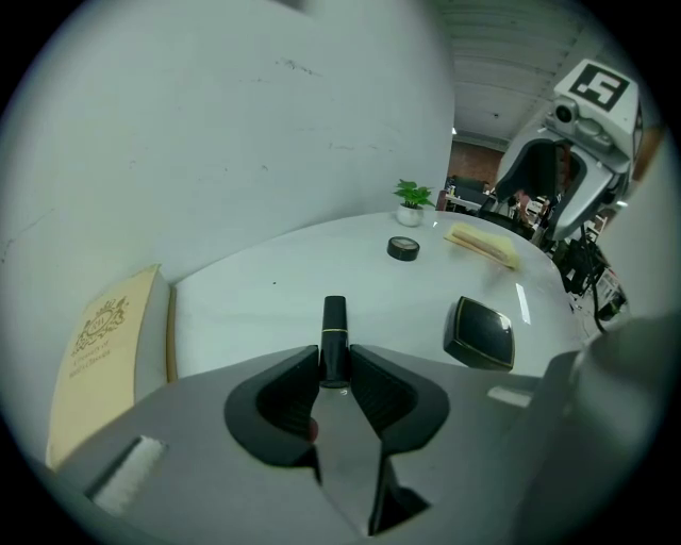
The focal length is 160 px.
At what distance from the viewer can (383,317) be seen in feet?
0.490

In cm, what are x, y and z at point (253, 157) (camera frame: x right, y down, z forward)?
(-12.9, -17.4, 20.1)

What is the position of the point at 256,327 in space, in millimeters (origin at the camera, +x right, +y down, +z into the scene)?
(-76, 55, 137)

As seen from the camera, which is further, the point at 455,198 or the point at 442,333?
the point at 455,198

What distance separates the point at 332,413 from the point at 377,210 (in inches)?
21.93

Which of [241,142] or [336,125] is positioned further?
[336,125]

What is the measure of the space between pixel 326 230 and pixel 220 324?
243 mm

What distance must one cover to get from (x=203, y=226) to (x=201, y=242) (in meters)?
0.024

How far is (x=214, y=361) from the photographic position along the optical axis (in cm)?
10.5

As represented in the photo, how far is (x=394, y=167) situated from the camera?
20.38 inches

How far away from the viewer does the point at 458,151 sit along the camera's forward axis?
3.983 meters

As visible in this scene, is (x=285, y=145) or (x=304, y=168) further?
(x=304, y=168)

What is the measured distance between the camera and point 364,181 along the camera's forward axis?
42.3 cm

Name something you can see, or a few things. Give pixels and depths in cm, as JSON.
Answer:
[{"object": "lipstick", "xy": [335, 325], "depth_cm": 12.9}]

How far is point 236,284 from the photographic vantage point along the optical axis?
0.184m

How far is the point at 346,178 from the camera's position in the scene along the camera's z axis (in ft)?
1.200

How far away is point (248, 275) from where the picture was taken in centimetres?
20.0

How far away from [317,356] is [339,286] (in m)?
0.090
